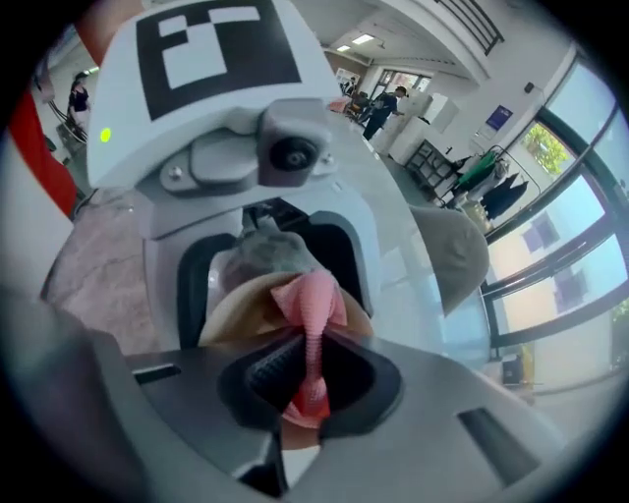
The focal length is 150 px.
**Looking at this photo, what's the depth of the spot at [383, 137]?**
The spot at [383, 137] appears at a camera distance of 2.54 m.

**Checking: how far is the spot at [379, 144] from my camera right now?**
The estimated depth of the spot at [379, 144] from the camera is 2.68 m.

**How far off is the spot at [450, 256] from whoever took this picture?**
Measured from the camera, the spot at [450, 256] is 0.39 m away.

**What's the range from the camera to the spot at [412, 182]?**
From the lens, the spot at [412, 182] is about 2.47 m away.

